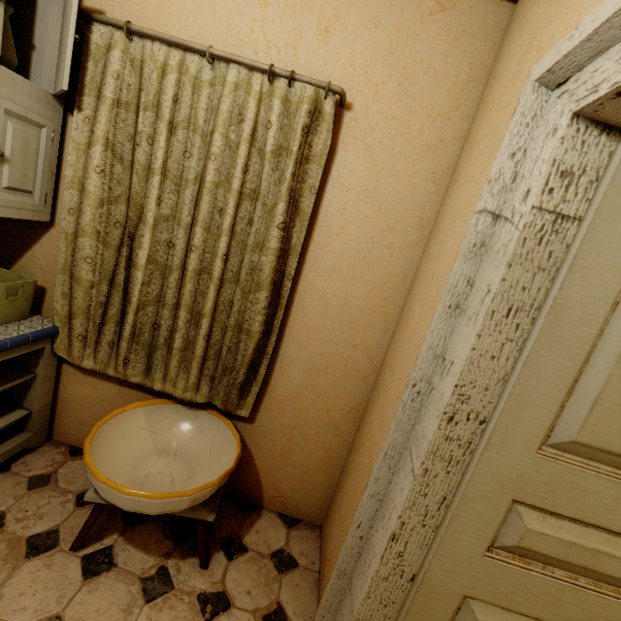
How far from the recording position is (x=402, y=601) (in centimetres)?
103

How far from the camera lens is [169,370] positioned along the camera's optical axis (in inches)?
68.2

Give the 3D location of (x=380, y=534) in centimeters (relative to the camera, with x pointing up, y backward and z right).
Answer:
(-76, -105, 24)

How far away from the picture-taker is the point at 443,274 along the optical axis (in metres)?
1.24

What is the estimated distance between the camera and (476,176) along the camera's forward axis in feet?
3.99

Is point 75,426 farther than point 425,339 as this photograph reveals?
Yes

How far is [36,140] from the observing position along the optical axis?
1480 mm

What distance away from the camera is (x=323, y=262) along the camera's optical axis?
1.66 metres

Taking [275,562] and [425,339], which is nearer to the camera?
[425,339]

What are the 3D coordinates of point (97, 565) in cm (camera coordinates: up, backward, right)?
(-116, -142, -97)

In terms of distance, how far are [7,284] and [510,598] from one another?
2.41m

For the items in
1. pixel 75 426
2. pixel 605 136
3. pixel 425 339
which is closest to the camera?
pixel 605 136

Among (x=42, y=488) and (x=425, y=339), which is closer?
(x=425, y=339)

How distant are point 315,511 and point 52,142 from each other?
99.7 inches

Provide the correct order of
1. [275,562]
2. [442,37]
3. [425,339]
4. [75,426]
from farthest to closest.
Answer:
[75,426] → [275,562] → [442,37] → [425,339]

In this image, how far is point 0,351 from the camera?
1.44m

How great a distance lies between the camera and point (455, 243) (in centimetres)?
122

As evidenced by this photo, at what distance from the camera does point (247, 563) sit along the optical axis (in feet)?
5.32

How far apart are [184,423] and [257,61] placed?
6.19 ft

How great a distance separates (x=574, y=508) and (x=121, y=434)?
1.86 m

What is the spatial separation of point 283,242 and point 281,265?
11 centimetres

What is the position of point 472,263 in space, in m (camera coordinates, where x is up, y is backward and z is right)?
(0.14, -0.95, 0.49)

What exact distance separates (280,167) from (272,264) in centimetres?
45
